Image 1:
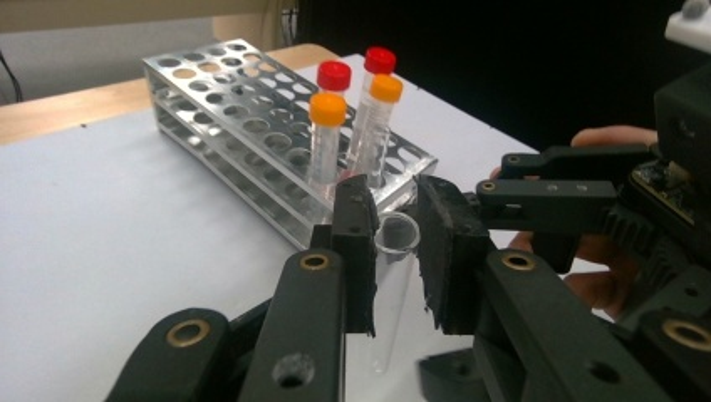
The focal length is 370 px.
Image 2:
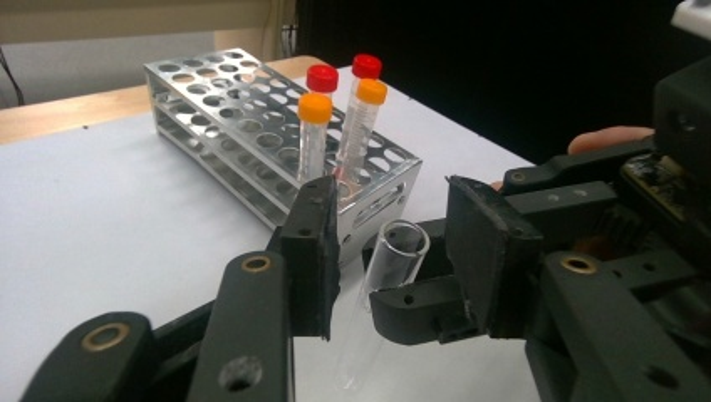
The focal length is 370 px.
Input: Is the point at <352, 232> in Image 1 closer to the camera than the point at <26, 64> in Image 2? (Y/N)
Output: Y
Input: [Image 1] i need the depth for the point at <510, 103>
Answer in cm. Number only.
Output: 101.4
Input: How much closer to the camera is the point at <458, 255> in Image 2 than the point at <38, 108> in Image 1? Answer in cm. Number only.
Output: 28.0
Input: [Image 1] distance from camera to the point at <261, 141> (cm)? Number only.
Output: 25.4
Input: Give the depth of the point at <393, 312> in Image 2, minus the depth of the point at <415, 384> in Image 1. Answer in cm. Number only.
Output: -11.6
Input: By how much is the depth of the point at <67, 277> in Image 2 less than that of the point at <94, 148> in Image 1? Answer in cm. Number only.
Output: 8.4
